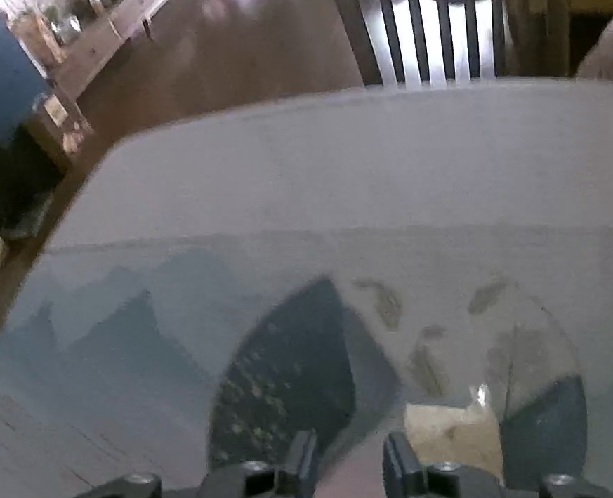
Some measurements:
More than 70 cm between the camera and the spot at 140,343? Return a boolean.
false
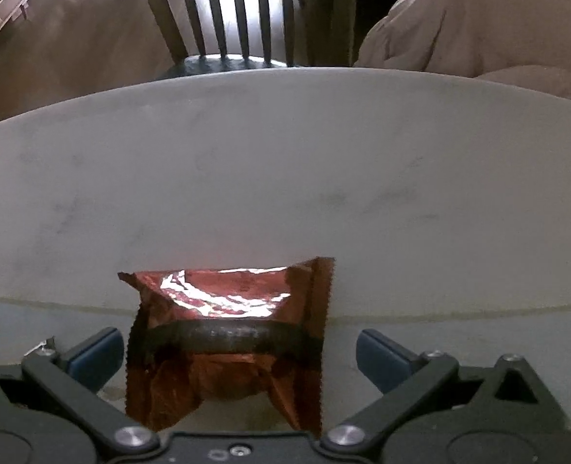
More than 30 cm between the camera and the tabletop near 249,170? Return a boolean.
false
